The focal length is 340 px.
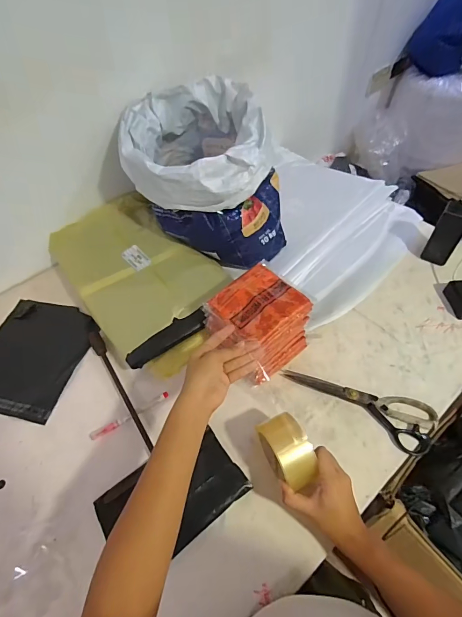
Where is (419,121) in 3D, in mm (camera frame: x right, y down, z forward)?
(705, -702, 1273)

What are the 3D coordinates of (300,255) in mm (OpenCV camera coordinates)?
(162, -124, 791)

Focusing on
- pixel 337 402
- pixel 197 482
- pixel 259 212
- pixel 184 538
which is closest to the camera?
pixel 184 538

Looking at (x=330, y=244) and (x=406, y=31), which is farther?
(x=406, y=31)

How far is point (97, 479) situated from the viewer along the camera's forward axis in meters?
0.530

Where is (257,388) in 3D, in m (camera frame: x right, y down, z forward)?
(0.048, 0.142, 0.605)

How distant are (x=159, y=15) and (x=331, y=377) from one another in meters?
0.762

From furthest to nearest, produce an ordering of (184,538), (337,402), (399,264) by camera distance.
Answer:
1. (399,264)
2. (337,402)
3. (184,538)

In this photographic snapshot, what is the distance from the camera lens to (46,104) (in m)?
0.622

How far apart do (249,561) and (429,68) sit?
63.47 inches

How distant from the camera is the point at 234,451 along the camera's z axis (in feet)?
1.786

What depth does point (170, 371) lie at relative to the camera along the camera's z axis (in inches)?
24.43

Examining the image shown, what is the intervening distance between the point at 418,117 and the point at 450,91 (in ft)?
0.372

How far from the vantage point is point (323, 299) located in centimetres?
71.0

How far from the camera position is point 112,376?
628 millimetres

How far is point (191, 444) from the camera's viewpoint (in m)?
0.399

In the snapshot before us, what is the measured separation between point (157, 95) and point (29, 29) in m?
0.243

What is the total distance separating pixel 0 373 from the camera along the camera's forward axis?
26.58 inches

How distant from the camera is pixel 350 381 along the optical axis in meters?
0.609

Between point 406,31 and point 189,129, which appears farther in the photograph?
point 406,31

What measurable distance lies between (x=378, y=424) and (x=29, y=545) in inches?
21.59

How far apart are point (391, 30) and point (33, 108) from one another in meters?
1.169

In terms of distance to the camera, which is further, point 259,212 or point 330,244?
point 330,244
